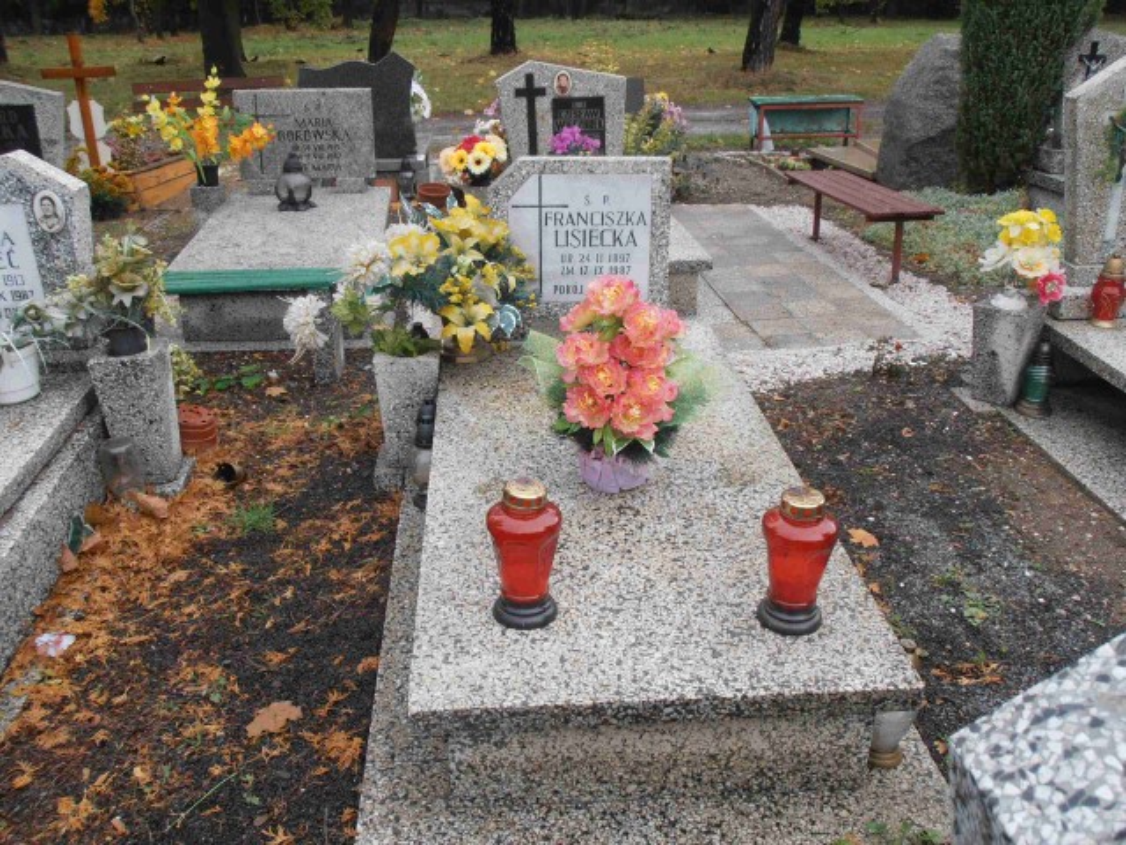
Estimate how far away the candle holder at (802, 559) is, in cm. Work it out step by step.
Edge pixels: (803, 484), (793, 636)
Real size: about 27.0 cm
Size in pixels = sqrt((803 - 793)^2 + (636 - 484)^2) = 152 px
Focal length: about 1200 px
Depth = focal length * real size / size in pixels = 1200 * 27.0 / 152 = 213.2 cm
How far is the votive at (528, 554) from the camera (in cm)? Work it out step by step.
Edge pixels: (523, 478), (523, 630)
Real size: about 27.8 cm
Size in pixels = 630 - 478 = 152 px
Depth = focal length * real size / size in pixels = 1200 * 27.8 / 152 = 219.5 cm
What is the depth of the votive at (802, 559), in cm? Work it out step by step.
Edge pixels: (802, 484), (795, 636)
Real size: about 27.0 cm
Size in pixels = sqrt((802 - 795)^2 + (636 - 484)^2) = 152 px
Depth = focal length * real size / size in pixels = 1200 * 27.0 / 152 = 213.2 cm
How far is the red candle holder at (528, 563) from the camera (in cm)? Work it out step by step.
Edge pixels: (523, 478), (523, 630)
Real size: about 27.8 cm
Size in pixels = 630 - 478 = 152 px
Depth = focal length * real size / size in pixels = 1200 * 27.8 / 152 = 219.5 cm
